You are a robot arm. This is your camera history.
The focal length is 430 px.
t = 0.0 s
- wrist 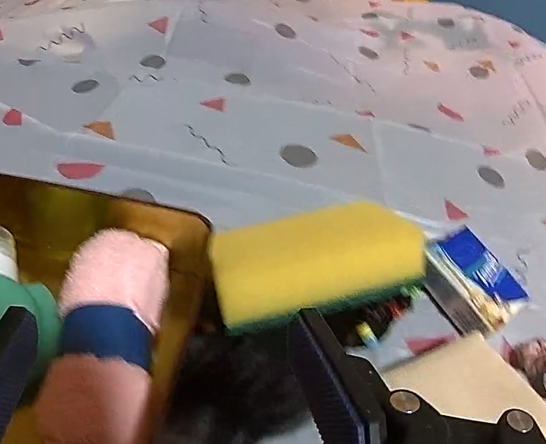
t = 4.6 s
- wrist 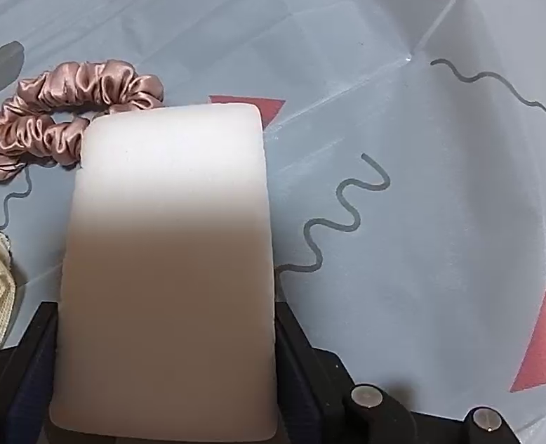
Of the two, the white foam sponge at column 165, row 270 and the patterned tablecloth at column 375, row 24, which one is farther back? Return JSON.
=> {"estimate": "patterned tablecloth"}
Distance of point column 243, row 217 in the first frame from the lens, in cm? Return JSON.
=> {"estimate_cm": 29.4}
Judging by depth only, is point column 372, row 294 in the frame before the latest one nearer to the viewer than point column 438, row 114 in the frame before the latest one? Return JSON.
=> {"estimate": true}
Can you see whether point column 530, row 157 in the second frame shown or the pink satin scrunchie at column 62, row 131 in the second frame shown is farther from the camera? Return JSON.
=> {"estimate": "pink satin scrunchie at column 62, row 131 in the second frame shown"}
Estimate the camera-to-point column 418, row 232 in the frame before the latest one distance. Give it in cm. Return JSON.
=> {"estimate_cm": 20.1}
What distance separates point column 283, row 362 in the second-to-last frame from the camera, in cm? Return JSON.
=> {"estimate_cm": 18.8}
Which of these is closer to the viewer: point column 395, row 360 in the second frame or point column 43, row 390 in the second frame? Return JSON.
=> {"estimate": "point column 43, row 390 in the second frame"}
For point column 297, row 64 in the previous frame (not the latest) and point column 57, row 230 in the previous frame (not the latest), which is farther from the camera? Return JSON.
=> {"estimate": "point column 297, row 64 in the previous frame (not the latest)"}
